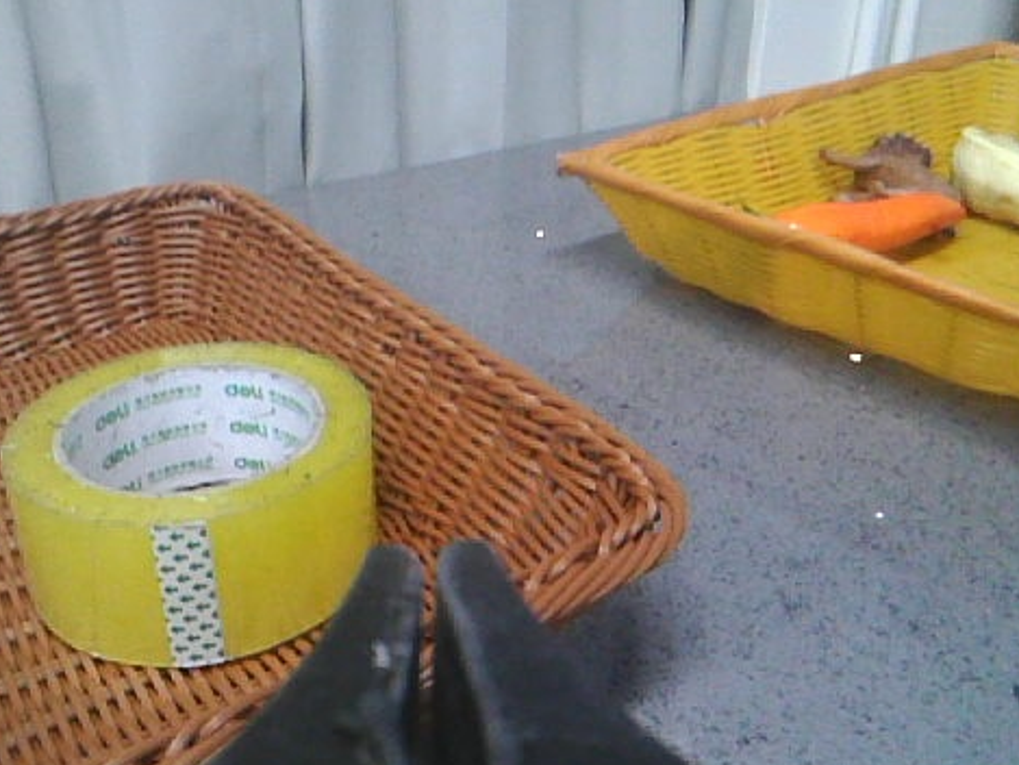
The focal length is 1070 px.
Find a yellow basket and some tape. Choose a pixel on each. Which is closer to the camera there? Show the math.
Yellow basket: pixel (972, 307), depth ≈ 39.5 cm
Tape: pixel (181, 518), depth ≈ 28.0 cm
Compare the depths: 28.0 < 39.5
Closer to the camera: tape
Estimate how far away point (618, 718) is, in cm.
7.7
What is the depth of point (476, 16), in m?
0.754
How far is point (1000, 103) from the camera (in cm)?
72.6
